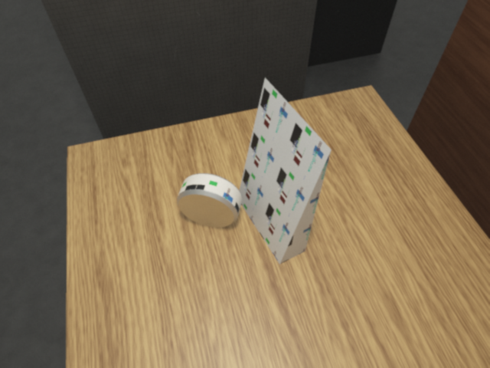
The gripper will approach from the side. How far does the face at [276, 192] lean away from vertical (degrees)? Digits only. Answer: 11
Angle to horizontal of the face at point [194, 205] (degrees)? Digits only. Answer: 90
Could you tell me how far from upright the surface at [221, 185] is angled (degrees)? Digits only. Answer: 64
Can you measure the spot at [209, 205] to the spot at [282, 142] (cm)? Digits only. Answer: 13.5
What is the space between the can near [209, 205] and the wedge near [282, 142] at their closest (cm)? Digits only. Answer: 1.4
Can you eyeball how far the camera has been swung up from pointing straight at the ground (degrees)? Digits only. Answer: 37
